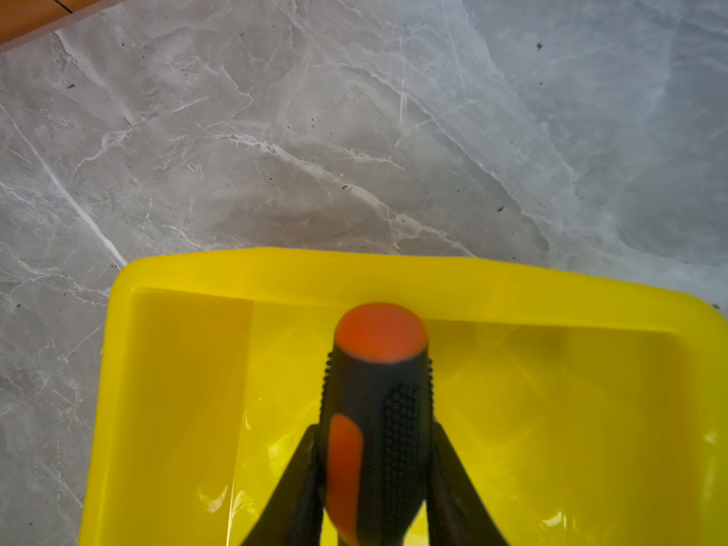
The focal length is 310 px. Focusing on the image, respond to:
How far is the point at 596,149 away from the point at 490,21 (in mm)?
86

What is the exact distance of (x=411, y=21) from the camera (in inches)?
6.77

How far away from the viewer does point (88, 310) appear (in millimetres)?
215

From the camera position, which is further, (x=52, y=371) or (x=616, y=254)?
(x=52, y=371)

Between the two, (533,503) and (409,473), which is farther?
(533,503)

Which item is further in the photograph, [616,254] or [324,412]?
[616,254]

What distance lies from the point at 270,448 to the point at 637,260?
0.199 meters

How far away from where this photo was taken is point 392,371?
0.072 m

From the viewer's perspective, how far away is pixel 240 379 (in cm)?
16.6

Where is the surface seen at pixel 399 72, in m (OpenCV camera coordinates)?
(0.020, -0.107, 0.171)

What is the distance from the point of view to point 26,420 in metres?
0.220

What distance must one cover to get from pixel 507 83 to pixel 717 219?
110 millimetres

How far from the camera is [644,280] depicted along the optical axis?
0.131 m

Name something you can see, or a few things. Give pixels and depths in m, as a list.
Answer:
- bin (705, 331): 0.066 m

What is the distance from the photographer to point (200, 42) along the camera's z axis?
0.691 feet

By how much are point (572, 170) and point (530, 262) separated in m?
0.047

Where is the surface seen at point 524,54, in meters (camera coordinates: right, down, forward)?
(0.084, -0.107, 0.154)

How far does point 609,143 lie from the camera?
0.140m
